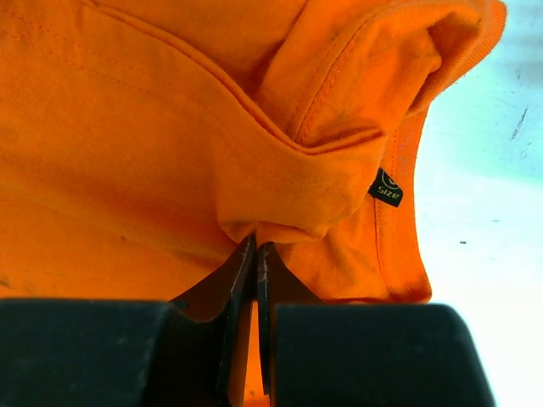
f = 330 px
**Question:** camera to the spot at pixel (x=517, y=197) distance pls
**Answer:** About 18.2cm from the camera.

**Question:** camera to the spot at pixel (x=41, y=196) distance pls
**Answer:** About 13.8cm from the camera.

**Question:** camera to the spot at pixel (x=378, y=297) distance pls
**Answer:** About 18.5cm from the camera.

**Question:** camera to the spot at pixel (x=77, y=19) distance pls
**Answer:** About 11.2cm from the camera.

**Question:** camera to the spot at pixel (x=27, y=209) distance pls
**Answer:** About 14.4cm from the camera.

